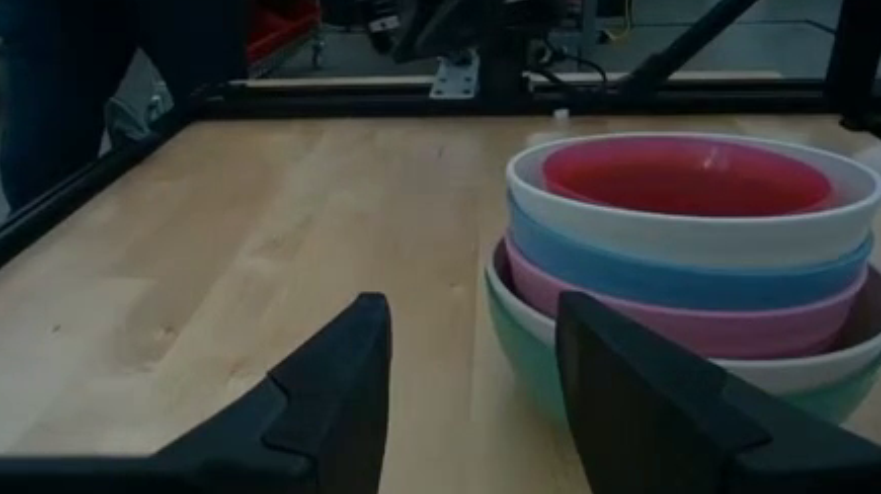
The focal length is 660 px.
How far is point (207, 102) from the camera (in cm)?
79.5
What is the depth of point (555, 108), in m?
0.737
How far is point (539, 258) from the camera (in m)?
0.266
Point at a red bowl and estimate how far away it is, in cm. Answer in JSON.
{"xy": [689, 177], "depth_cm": 32.9}
